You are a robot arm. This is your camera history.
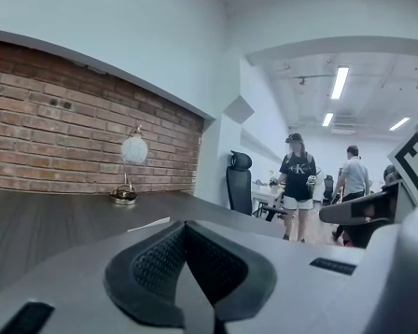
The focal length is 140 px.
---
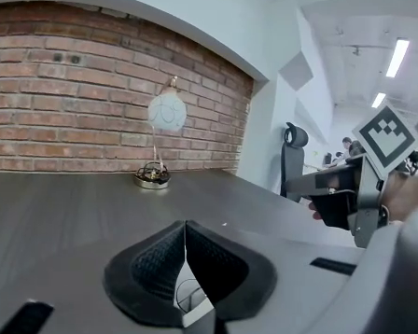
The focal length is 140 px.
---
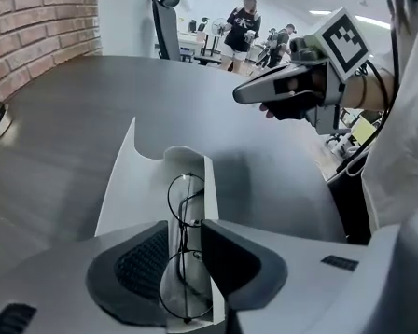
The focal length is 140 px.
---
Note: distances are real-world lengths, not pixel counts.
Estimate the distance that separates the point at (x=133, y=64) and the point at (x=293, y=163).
Around 53.6 cm
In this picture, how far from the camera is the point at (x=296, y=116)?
Around 20.3 cm
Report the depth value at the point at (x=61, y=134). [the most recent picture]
Around 14.3 cm
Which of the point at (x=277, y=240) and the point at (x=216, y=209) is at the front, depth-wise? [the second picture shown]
The point at (x=277, y=240)
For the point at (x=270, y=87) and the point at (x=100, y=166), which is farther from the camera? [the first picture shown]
The point at (x=270, y=87)
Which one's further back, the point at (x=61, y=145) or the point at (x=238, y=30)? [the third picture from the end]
The point at (x=238, y=30)
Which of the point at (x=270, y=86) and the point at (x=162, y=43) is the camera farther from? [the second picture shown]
The point at (x=270, y=86)
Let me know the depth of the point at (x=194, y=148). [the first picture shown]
Around 124.0 cm
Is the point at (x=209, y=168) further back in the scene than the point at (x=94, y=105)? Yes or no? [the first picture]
Yes
